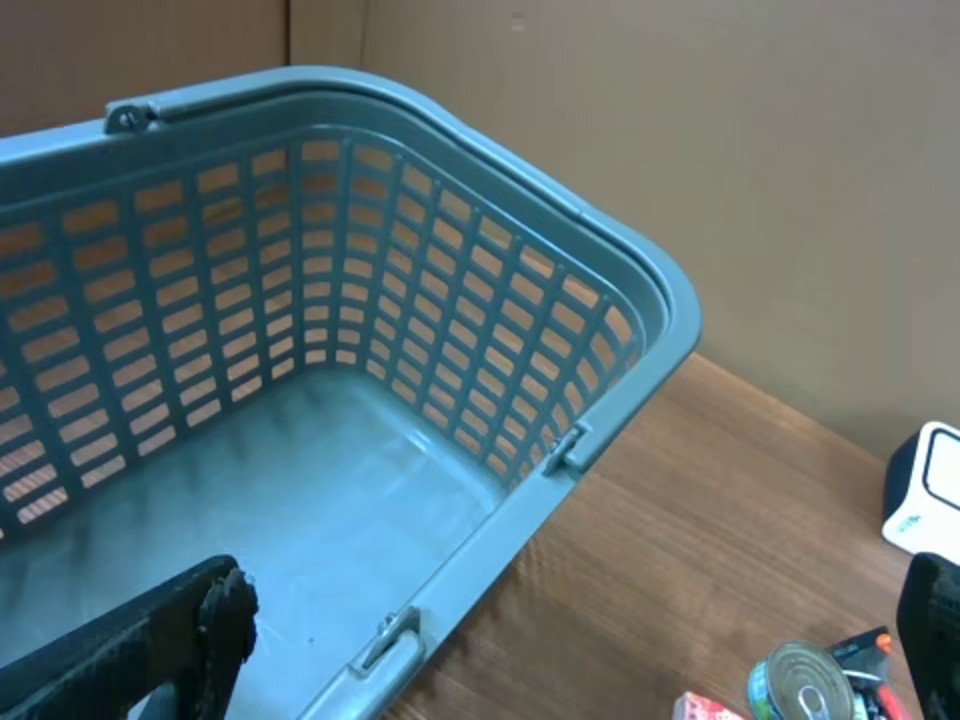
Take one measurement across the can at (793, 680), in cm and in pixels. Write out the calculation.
Actual size ≈ 7.7 cm
Edge pixels: (749, 680), (847, 680)
Apparent size = 847 − 749 = 98 px
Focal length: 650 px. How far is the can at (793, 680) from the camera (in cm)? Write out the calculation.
Depth = focal length × actual size / apparent size = 650 × 7.7 / 98 = 51.1 cm
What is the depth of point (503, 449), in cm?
51.5
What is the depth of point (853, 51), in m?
0.565
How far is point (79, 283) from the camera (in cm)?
34.1
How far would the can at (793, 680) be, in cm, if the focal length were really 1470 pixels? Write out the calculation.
Depth = focal length × actual size / apparent size = 1470 × 7.7 / 98 = 115.5 cm
